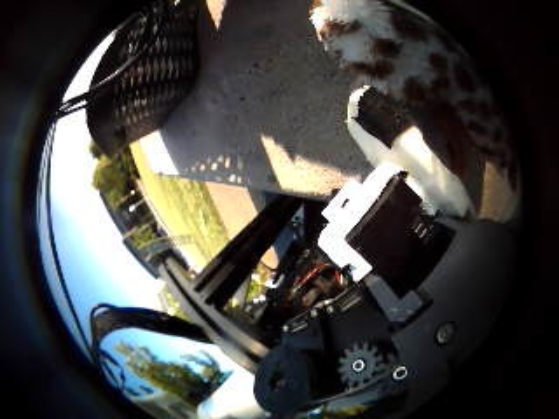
Out of the spot at pixel (322, 196) and the spot at pixel (350, 175), the one further from the camera is the spot at pixel (322, 196).
The segment joining the spot at pixel (322, 196) and the spot at pixel (245, 109) has a length of 125 millimetres.
The spot at pixel (245, 109) sits 117 millimetres from the camera.
The segment joining the spot at pixel (201, 138) and the spot at pixel (304, 152) has a length of 167 millimetres.
Measured in 3D, the distance from the spot at pixel (350, 175) to the spot at pixel (331, 137) is 38 millimetres.
Looking through the camera, the spot at pixel (331, 137) is about 98 millimetres away.
